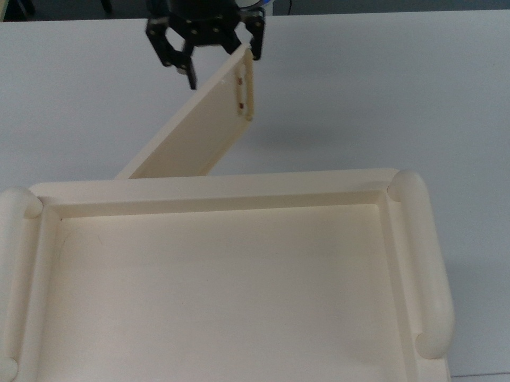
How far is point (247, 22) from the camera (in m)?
0.56
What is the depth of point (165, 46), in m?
0.58
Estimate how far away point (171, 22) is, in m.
0.55
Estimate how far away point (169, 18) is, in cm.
54.8
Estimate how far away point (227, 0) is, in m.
0.52
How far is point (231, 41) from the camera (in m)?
0.58
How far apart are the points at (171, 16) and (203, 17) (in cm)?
5.2
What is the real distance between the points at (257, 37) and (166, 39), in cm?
11.5
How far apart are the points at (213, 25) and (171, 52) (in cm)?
8.1
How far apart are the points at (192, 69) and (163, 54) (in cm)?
4.9
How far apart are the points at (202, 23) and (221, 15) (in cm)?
2.4
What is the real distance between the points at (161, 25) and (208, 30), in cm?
5.6
